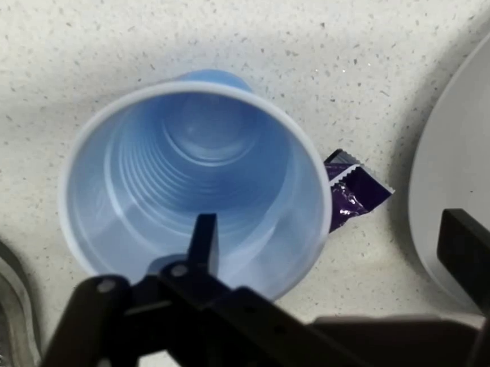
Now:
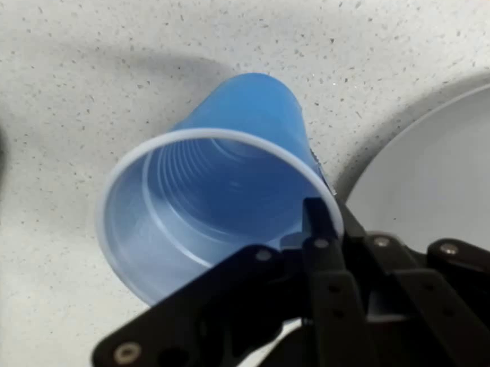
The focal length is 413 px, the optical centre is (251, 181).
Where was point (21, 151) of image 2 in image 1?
[46, 266]
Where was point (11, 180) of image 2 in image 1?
[48, 299]
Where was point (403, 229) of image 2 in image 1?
[485, 199]
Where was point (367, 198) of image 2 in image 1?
[430, 180]
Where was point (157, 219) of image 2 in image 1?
hidden
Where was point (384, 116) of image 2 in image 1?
[414, 84]
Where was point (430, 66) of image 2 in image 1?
[446, 7]
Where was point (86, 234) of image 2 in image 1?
hidden
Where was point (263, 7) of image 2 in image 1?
[233, 20]
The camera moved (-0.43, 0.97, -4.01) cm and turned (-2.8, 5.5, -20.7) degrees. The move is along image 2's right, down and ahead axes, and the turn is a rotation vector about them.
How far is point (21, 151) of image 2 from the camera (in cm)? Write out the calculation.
In image 1: (46, 266)
Lens distortion: small
Corrected for the turn = (46, 266) rotated by (2.8, -5.5, 20.7) degrees = (-19, 161)
Parallax in x = -19 - 21 = -40 px
Pixels from centre = -19 - 251 = -270 px
Depth = (focal length × move right - pixels from centre × move ahead) / parallax = (413 × (-0.43) - (-270) × (-4.01)) / (-40) = (-177.59 - 1082.7) / (-40) = -1260.29 / (-40) = 31.5 cm
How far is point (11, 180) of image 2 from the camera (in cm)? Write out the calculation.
In image 1: (48, 299)
Lens distortion: small
Corrected for the turn = (48, 299) rotated by (2.8, -5.5, 20.7) degrees = (-28, 194)
Parallax in x = -28 - 11 = -39 px
Pixels from centre = -28 - 251 = -279 px
Depth = (focal length × move right - pixels from centre × move ahead) / parallax = (413 × (-0.43) - (-279) × (-4.01)) / (-39) = (-177.59 - 1118.79) / (-39) = -1296.38 / (-39) = 33.2 cm
